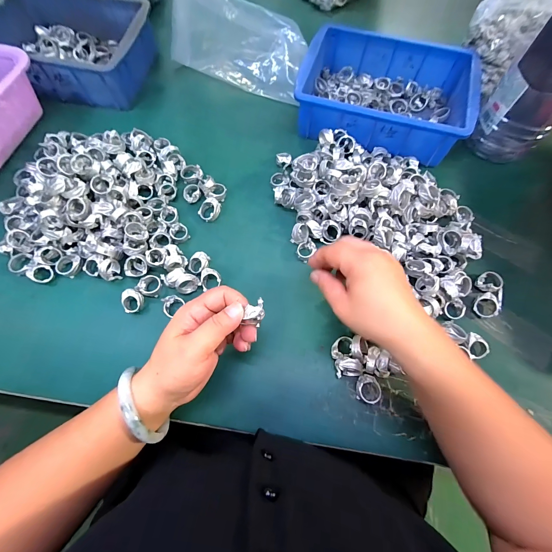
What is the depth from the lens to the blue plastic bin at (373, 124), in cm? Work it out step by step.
Edge pixels: (297, 73), (478, 116)
Physical size across the line of sight ≈ 28.4 cm
Apparent size = √((478 - 297)² + (116 - 73)²) = 186 px
Focal length ≈ 280 px
Depth = focal length · physical size / apparent size = 280 · 28.4 / 186 = 42.8 cm
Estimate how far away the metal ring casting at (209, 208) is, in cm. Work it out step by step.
Edge pixels: (215, 198), (204, 221)
Physical size across the line of sight ≈ 3.5 cm
Apparent size = √((215 - 204)² + (221 - 198)²) = 25 px
Depth = focal length · physical size / apparent size = 280 · 3.5 / 25 = 39.2 cm
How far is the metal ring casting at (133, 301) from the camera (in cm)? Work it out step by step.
Edge pixels: (132, 288), (132, 313)
Physical size across the line of sight ≈ 3.0 cm
Apparent size = 313 - 288 = 25 px
Depth = focal length · physical size / apparent size = 280 · 3.0 / 25 = 33.6 cm
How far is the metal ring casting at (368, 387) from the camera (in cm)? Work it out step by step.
Edge pixels: (368, 374), (368, 404)
Physical size across the line of sight ≈ 3.2 cm
Apparent size = 404 - 374 = 30 px
Depth = focal length · physical size / apparent size = 280 · 3.2 / 30 = 29.9 cm
